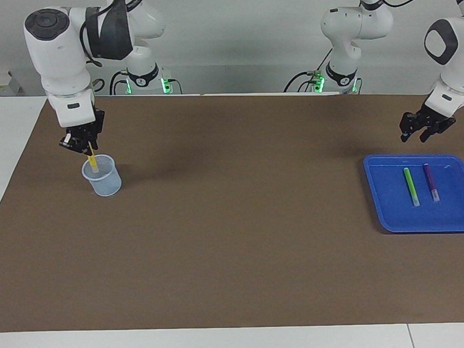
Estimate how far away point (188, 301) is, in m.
0.82
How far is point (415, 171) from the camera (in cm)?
104.6
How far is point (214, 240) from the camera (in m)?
0.91
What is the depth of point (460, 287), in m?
0.85
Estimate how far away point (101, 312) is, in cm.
80.0
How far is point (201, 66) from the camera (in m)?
1.92
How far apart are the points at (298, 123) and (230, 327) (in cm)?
69.8
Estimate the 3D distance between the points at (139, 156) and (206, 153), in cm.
22.1
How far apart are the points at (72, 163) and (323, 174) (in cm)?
80.9
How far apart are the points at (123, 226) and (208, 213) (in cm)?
24.6
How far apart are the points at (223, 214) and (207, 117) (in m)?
0.39
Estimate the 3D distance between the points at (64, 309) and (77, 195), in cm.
32.5
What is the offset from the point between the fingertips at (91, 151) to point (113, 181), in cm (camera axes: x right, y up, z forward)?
-1.1, -9.0, 16.6
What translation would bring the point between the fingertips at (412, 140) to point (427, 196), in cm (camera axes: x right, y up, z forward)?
7.7, -16.8, 5.5
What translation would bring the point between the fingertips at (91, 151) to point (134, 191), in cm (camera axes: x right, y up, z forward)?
5.2, -12.0, 16.9
